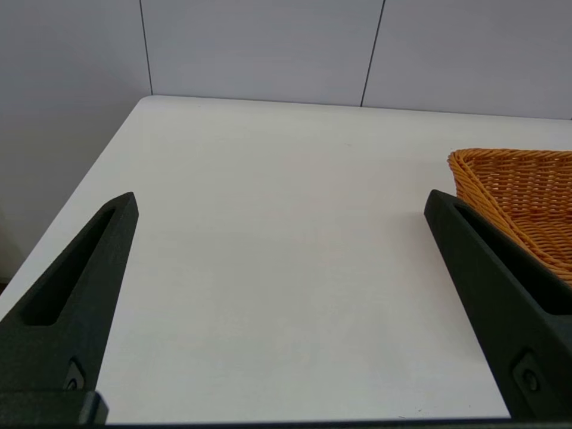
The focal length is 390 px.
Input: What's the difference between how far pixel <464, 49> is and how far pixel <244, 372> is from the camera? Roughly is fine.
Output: 35 cm
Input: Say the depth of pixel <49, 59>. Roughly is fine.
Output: 61 cm
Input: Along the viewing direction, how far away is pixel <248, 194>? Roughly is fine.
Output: 48 cm
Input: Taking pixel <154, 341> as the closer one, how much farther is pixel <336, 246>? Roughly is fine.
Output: 11 cm
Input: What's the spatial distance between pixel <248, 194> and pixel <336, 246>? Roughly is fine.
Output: 13 cm
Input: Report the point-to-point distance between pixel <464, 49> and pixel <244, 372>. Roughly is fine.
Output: 62 cm
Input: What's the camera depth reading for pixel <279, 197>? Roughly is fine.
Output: 48 cm
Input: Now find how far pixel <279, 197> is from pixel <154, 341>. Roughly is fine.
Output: 23 cm
